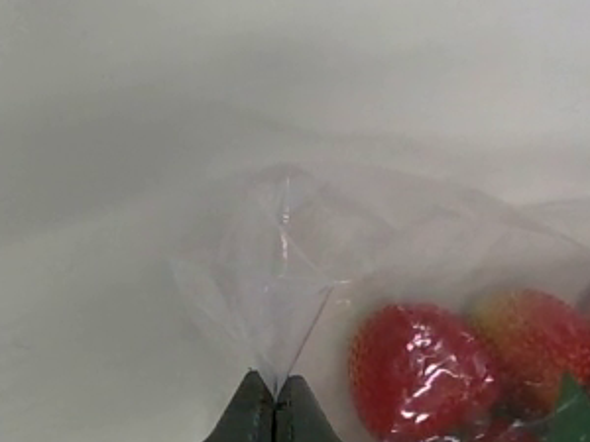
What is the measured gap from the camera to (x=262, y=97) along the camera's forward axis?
0.196 m

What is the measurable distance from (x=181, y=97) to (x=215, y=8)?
2.3 cm

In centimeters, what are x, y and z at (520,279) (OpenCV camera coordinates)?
(6.8, 1.8, 23.1)

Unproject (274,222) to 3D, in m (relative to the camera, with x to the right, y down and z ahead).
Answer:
(-0.005, 0.001, 0.201)

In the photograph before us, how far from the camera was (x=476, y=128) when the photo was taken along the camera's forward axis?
226mm

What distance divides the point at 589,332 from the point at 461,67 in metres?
0.082

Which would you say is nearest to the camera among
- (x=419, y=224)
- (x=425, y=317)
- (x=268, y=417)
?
(x=268, y=417)

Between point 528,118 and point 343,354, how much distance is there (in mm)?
93

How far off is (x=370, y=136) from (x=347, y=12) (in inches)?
1.28

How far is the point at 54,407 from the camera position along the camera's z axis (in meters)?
0.181

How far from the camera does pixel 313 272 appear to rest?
0.203m

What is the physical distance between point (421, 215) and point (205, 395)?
7.9 cm

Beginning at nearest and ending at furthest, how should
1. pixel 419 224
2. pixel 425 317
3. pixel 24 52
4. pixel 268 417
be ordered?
pixel 268 417 → pixel 24 52 → pixel 425 317 → pixel 419 224

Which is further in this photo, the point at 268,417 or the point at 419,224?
the point at 419,224

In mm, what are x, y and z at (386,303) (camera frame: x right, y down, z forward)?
(25, 23, 207)

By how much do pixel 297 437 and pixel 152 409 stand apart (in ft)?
0.307

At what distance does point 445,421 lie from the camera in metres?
0.183

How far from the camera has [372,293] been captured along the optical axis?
208mm

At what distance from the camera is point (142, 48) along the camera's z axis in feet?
0.599

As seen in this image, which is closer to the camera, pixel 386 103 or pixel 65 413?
pixel 65 413

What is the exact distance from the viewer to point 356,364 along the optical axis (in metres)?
0.193

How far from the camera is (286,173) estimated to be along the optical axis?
0.201 meters
